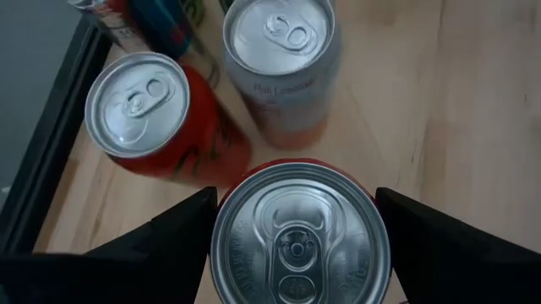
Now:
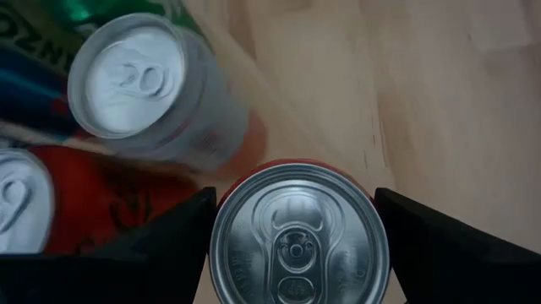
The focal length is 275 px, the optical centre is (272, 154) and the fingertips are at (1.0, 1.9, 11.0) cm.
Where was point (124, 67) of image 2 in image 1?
[277, 20]
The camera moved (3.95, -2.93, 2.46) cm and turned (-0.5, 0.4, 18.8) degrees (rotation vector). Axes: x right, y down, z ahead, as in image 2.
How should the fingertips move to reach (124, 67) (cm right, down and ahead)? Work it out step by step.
Match in image 1: (277, 20)
Lens distortion: small
With the camera's turn undone = (277, 20) rotated by (0.5, -0.4, -18.8) degrees = (231, 23)
Shift in x = 231 - 124 = 107 px
Pixels from centre = 231 - 272 = -41 px
Depth = (focal length * move right - pixels from centre * move ahead) / shift = (275 * 3.95 - (-41) * 2.46) / 107 = (1086.25 - (-100.86)) / 107 = 1187.11 / 107 = 11.1 cm
Right of the camera = (x - centre x) * depth / focal length = (124 - 272) * 11.1 / 275 = -6.0 cm
Down from the camera = (y - centre y) * depth / focal length = (67 - 154) * 11.1 / 275 = -3.5 cm
Offset = (right, down, depth) - fingertips = (-6.0, -3.5, 11.1) - (1.0, 1.9, 11.0) = (-7.0, -5.4, 0.1) cm
Between the fingers? no
